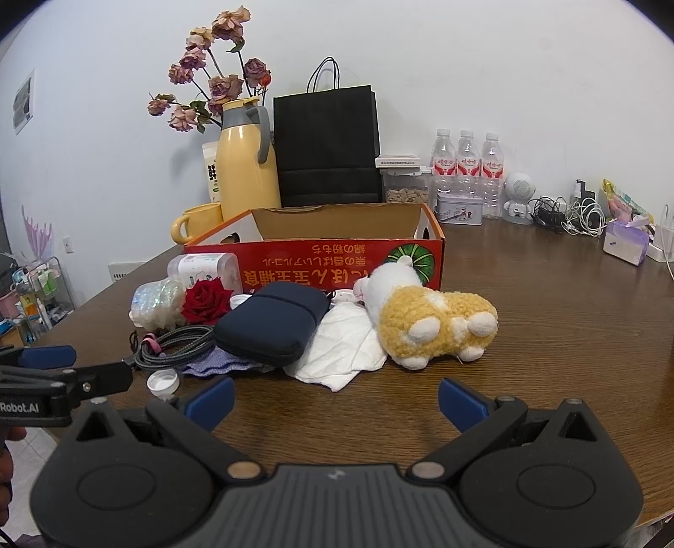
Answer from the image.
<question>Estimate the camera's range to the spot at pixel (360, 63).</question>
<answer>Approximately 641 millimetres.</answer>
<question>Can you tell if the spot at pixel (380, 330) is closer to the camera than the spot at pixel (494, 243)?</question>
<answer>Yes.</answer>
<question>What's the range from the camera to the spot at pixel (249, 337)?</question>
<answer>Approximately 218 millimetres.</answer>
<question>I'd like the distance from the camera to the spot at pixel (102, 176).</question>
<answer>Approximately 962 millimetres.</answer>
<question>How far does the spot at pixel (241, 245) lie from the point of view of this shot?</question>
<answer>Approximately 357 millimetres.</answer>
